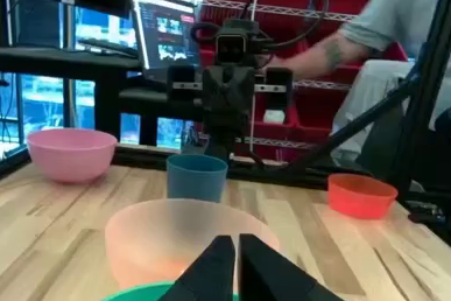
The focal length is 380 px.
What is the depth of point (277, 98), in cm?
57.1
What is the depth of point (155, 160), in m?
0.76
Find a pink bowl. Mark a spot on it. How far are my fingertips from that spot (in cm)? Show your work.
Where the fingertips would meet: at (231, 257), depth ≈ 11.0 cm
Pink bowl: at (70, 152), depth ≈ 58.7 cm
Forward = object depth - fingertip depth = 58.7 - 11.0 = 47.7 cm
Right of the fingertips ≈ -20.7 cm
Down from the fingertips ≈ -8.0 cm
Straight-line distance = √(forward² + right² + down²) = √(47.7² + (-20.7)² + (-8.0)²) = 52.6 cm
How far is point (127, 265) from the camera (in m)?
0.35
